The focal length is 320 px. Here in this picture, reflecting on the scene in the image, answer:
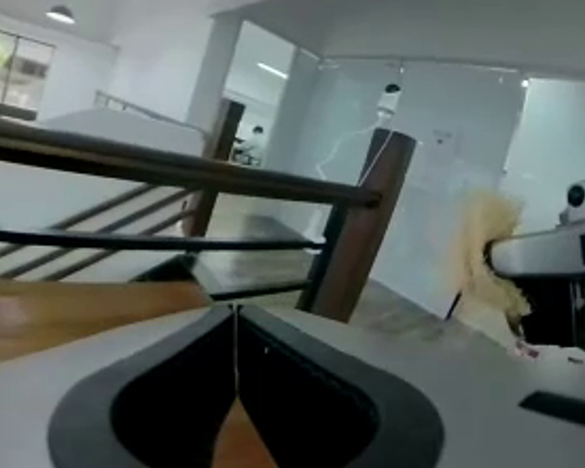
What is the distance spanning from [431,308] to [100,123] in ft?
10.512

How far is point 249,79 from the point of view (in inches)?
144.57

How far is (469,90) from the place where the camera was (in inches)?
107.85

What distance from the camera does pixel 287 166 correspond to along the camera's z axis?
13.952ft

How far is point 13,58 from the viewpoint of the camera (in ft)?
12.114

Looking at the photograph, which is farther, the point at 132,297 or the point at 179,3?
the point at 179,3

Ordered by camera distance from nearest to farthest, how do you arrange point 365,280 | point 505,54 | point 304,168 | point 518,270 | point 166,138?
point 518,270 < point 365,280 < point 166,138 < point 505,54 < point 304,168

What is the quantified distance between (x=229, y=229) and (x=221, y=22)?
89.84 inches

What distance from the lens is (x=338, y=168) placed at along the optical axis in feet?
12.469

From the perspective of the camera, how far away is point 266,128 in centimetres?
413.9

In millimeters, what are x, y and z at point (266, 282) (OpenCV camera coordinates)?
(-217, 414, 2753)

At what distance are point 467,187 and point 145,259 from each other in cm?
284.9

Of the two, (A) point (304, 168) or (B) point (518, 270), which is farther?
(A) point (304, 168)

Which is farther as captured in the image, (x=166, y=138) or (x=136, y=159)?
(x=166, y=138)

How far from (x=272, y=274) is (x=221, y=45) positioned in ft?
7.920

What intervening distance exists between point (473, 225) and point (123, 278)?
2.497m

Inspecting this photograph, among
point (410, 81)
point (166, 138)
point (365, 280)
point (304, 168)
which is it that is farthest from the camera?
point (304, 168)

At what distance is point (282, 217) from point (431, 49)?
102.36 inches

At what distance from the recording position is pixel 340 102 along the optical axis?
12.240 ft

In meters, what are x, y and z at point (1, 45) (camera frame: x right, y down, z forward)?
(-5.084, -3.047, 3.465)

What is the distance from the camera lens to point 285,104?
3.890 meters

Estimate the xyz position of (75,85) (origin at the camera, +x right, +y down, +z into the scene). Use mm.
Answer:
(-3896, -2526, 4447)

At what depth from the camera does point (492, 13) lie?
2250mm
